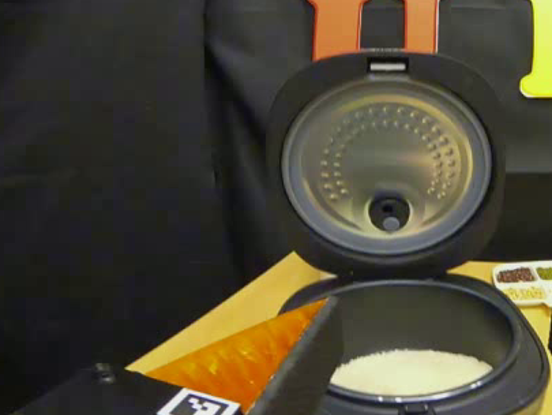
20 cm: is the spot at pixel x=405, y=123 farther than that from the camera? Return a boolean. true
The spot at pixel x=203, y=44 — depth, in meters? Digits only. 0.939
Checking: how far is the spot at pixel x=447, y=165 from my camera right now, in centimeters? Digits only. 38.0
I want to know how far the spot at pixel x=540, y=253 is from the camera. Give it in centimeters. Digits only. 74.6
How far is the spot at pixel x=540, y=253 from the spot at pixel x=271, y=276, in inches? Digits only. 20.7
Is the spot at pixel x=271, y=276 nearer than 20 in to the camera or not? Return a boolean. false
